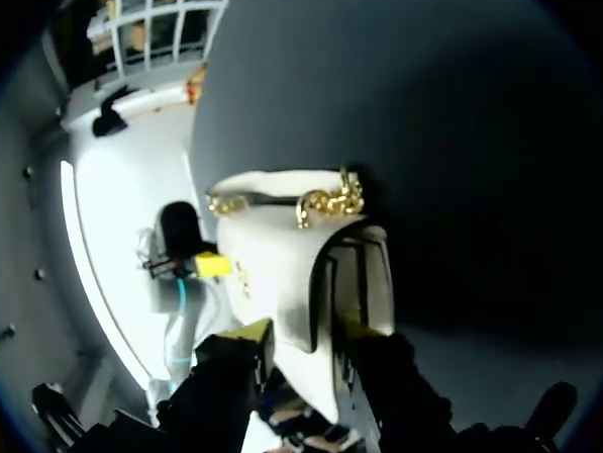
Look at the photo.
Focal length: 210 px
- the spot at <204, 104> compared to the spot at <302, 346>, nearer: the spot at <302, 346>
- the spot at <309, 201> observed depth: 10.7 centimetres
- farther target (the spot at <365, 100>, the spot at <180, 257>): the spot at <180, 257>
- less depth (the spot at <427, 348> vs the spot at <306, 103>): the spot at <427, 348>
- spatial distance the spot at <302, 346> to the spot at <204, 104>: 44.0 centimetres
